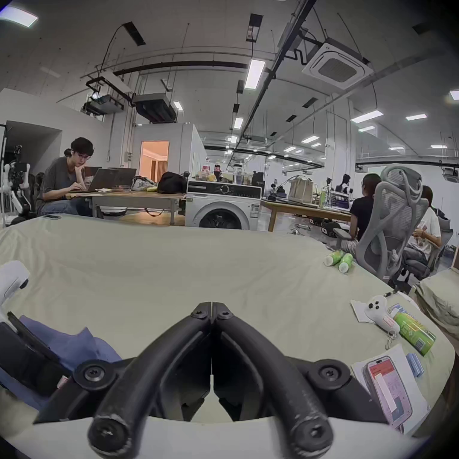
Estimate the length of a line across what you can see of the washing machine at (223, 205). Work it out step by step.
Real size ≈ 57.8 cm
Edge pixels: (186, 203), (259, 207)
Apparent size = √((259 - 186)² + (207 - 203)²) = 73 px
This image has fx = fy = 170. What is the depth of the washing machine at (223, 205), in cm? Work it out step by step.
Depth = focal length · real size / apparent size = 170 · 57.8 / 73 = 134.6 cm
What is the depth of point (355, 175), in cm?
462.6
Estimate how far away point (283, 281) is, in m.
0.453
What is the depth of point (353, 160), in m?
4.518
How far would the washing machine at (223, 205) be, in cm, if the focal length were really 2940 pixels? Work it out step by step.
Depth = focal length · real size / apparent size = 2940 · 57.8 / 73 = 2327.8 cm
